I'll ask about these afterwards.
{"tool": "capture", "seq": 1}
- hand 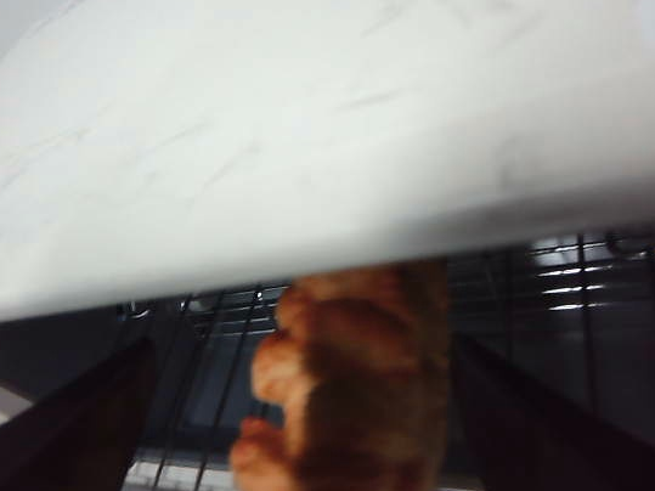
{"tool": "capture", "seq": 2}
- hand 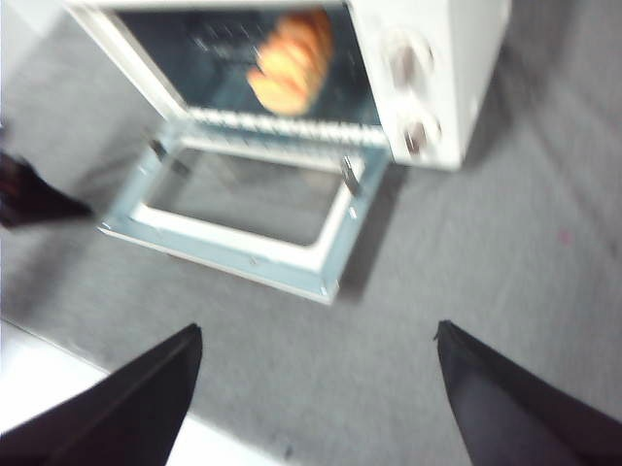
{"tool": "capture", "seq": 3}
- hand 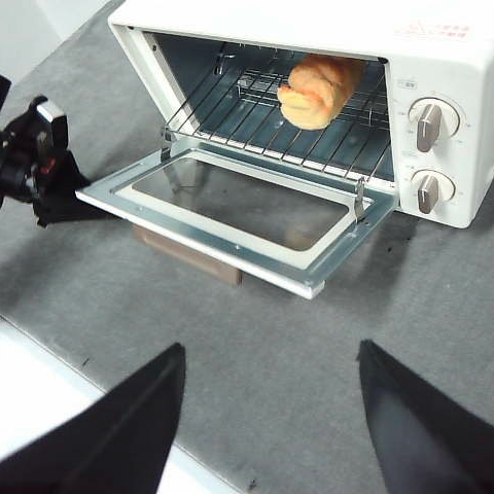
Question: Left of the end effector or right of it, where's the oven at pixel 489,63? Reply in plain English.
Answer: It's right for the oven at pixel 489,63.

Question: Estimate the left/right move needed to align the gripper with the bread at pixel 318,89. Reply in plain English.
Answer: It comes to 4.3 cm right.

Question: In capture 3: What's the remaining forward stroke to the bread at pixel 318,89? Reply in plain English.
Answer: Roughly 33.1 cm.

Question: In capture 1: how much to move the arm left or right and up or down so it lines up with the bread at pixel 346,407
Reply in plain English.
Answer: Jog 0.9 cm right and 1.1 cm down.

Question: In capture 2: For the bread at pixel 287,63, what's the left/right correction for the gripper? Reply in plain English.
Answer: It comes to 2.9 cm left.

